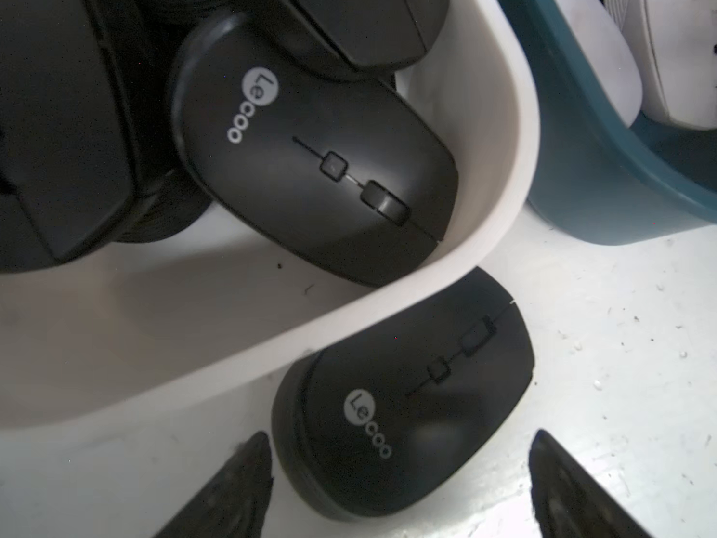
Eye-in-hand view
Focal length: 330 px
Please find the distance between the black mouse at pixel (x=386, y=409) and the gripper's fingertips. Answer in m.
0.010 m

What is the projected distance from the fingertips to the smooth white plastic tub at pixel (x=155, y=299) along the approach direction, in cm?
4.2 cm

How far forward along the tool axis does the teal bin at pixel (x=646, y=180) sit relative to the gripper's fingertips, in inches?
0.8 in

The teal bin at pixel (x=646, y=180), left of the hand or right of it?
right

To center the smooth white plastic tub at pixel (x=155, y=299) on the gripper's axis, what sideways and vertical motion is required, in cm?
left: 9.3 cm, up: 2.0 cm

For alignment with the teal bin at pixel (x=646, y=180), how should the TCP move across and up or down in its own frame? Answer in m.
right: 0.064 m, up: 0.068 m

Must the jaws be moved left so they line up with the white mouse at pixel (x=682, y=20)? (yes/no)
no

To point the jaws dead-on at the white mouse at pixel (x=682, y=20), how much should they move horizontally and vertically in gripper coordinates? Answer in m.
right: 0.127 m, up: 0.113 m

